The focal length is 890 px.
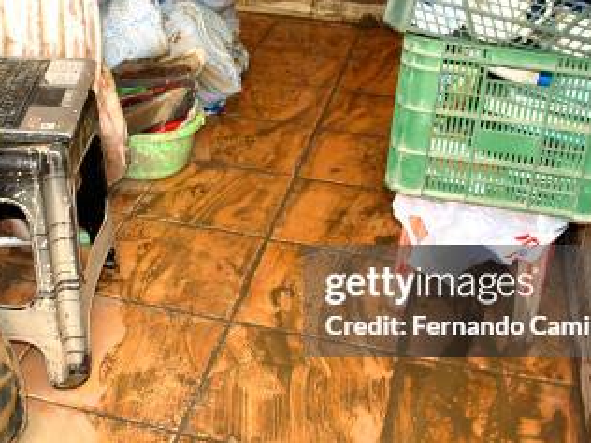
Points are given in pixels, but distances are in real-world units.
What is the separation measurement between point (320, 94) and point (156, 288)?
4.65 ft

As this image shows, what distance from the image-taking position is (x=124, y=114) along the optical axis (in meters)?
2.56

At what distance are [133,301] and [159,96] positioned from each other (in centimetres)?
72

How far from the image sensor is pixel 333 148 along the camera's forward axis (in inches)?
118

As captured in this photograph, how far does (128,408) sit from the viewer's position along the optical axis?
6.05 feet

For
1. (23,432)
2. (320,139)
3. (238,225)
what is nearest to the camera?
(23,432)

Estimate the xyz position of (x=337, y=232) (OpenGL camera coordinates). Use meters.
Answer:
(0.12, -0.03, -2.52)

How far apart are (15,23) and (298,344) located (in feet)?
3.37

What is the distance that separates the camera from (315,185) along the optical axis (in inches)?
108

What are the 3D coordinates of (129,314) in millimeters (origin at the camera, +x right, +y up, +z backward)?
(-396, -224, -2124)

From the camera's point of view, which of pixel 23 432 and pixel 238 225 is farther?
pixel 238 225

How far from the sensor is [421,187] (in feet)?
6.12

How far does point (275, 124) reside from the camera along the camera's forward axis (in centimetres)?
313

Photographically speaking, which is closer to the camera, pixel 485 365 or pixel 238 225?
pixel 485 365

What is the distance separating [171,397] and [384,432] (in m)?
0.44

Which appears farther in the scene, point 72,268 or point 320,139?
point 320,139

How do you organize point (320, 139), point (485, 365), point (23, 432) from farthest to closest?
point (320, 139) > point (485, 365) > point (23, 432)

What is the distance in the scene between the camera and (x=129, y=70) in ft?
8.73

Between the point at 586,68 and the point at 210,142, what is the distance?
4.95 feet

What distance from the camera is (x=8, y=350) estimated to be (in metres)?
1.65

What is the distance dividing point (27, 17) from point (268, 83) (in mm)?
1476

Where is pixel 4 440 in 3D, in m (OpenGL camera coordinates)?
(-0.54, -0.40, -1.63)

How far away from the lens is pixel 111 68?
271 cm
